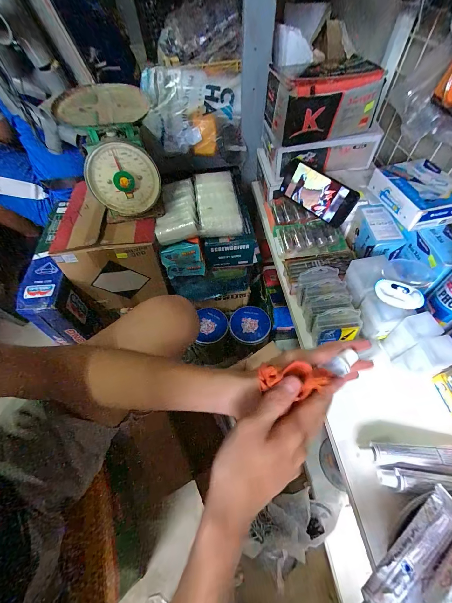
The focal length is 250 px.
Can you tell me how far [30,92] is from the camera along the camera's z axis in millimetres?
558

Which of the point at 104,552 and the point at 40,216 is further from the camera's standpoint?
the point at 40,216

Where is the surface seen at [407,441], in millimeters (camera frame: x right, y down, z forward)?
(248, 191, 343)

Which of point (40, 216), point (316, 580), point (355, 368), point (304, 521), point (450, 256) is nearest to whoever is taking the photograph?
point (355, 368)

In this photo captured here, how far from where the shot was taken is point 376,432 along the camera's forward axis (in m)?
0.361

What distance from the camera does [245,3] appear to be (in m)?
0.481

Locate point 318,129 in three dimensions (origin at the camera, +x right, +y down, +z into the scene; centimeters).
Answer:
(18.2, -33.7, 49.0)

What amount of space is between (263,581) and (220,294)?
64.0 centimetres

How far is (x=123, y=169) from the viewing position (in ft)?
1.637

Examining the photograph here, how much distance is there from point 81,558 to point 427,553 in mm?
505

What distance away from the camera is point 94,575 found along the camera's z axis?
407 millimetres

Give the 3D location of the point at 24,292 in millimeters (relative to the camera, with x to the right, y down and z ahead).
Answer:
(-428, -19, 532)

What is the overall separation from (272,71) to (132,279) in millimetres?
545

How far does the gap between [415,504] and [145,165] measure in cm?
67.6

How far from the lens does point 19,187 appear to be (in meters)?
0.778

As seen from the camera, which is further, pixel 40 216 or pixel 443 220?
pixel 40 216

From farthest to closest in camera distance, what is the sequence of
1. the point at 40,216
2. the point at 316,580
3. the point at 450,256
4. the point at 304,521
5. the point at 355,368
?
1. the point at 40,216
2. the point at 316,580
3. the point at 304,521
4. the point at 450,256
5. the point at 355,368

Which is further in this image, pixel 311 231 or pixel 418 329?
pixel 311 231

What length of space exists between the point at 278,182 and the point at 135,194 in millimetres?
320

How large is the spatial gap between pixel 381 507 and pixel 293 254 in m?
0.410

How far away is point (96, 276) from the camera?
57.4 centimetres

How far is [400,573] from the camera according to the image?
9.70 inches

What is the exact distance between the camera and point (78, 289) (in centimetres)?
59.4
